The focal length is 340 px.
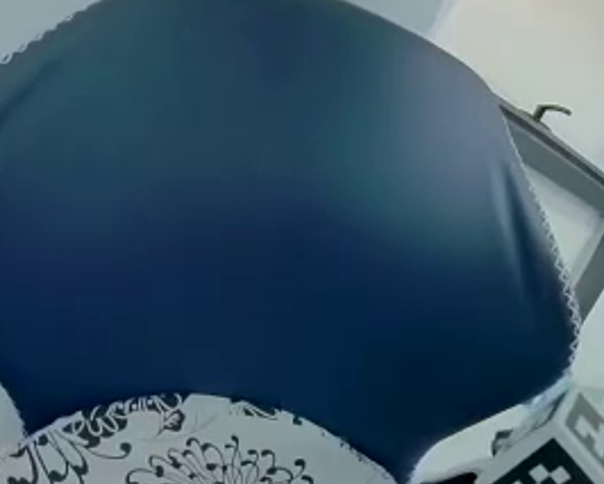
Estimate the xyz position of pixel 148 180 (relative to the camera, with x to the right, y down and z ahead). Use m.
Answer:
(-0.091, -0.037, 0.217)

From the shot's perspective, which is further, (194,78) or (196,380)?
(196,380)

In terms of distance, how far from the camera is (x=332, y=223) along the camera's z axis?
0.23 meters

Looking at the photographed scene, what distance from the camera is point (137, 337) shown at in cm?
23.8

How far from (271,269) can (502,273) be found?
0.16 meters

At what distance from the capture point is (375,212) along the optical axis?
0.23 m

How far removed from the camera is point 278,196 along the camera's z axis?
0.740ft

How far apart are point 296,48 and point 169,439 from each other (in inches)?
11.00

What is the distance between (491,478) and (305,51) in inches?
11.73

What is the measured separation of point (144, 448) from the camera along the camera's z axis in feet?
0.75

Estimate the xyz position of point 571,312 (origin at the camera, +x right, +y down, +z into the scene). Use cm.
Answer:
(19.1, 4.5, 19.2)

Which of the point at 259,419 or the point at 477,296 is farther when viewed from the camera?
the point at 259,419

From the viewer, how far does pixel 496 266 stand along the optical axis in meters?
0.22

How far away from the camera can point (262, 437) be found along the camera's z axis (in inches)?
9.49

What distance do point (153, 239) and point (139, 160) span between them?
4.7 cm

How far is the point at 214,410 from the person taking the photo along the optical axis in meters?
0.25

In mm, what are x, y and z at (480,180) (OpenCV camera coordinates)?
(125, -50, 230)

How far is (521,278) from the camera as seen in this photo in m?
0.21

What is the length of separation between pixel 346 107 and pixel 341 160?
0.04m

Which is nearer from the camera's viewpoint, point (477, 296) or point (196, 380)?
point (477, 296)

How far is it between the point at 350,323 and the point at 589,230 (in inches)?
40.70
